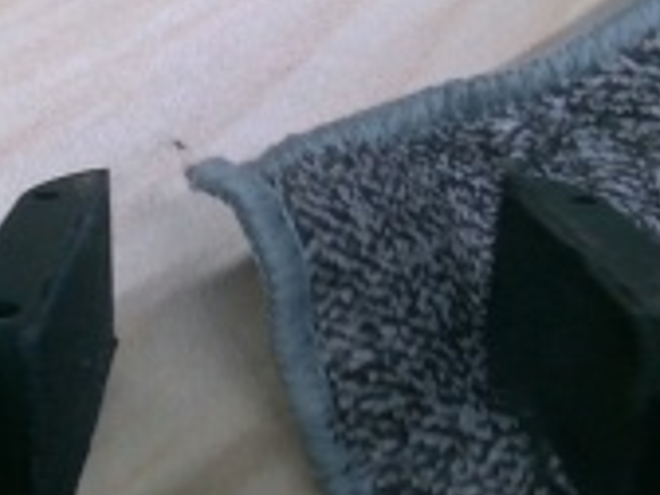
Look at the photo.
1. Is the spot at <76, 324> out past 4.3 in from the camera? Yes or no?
No.
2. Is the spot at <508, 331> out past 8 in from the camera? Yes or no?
No.
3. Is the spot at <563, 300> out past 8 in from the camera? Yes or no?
No.
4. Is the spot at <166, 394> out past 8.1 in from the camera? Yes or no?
No.
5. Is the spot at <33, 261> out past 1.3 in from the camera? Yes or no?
Yes.
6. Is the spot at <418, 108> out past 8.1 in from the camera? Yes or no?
No.
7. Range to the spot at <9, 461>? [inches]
About 2.8 in.
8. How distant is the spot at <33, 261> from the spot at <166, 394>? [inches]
About 1.6 in.
